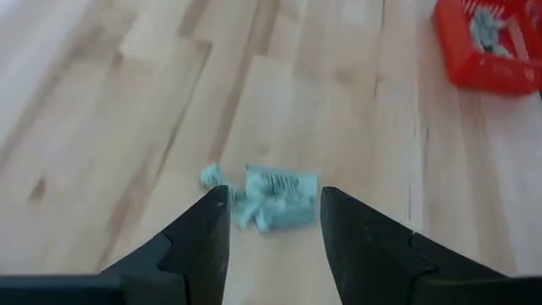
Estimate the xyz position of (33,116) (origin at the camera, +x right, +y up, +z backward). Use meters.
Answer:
(-0.206, 0.031, -0.291)

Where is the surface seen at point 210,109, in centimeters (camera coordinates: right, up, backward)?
(-5.6, 4.0, -32.7)

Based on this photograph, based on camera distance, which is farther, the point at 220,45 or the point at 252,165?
the point at 220,45

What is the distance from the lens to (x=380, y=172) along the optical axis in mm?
325

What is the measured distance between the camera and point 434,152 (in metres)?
0.347

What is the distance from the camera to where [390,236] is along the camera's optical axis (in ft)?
0.249

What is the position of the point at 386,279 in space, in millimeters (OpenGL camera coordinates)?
(22, -24, -70)

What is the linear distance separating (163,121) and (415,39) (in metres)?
0.310

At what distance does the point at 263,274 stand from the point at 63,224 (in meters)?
0.152

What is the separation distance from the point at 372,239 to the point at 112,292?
0.054 meters

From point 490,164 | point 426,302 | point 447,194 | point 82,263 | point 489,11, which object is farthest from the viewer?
point 489,11

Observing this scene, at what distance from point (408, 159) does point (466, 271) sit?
29.1cm

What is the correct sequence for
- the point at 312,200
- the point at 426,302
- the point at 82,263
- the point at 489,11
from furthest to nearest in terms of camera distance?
the point at 489,11
the point at 312,200
the point at 82,263
the point at 426,302

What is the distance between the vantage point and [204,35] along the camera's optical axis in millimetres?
374

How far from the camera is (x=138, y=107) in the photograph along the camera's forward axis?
12.39 inches

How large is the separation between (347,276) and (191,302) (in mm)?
43

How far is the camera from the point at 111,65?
333 mm

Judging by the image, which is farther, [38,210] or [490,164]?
[490,164]

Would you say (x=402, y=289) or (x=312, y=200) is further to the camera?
(x=312, y=200)

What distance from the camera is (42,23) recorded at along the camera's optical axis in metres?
0.344

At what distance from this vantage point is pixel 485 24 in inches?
17.08

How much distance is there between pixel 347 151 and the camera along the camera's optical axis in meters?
0.330

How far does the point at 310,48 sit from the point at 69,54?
0.247m
